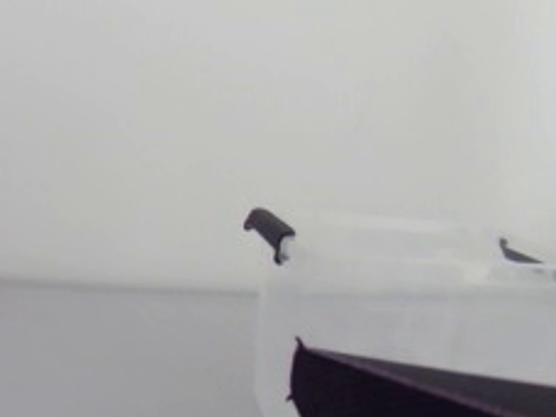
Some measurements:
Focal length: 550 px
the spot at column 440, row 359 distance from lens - 15.8 inches
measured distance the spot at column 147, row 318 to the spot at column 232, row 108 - 12.7 inches
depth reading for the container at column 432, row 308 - 15.1 inches
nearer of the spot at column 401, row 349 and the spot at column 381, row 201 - The spot at column 401, row 349
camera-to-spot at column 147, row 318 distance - 26.7 inches
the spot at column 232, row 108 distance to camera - 31.3 inches
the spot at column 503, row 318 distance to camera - 15.9 inches
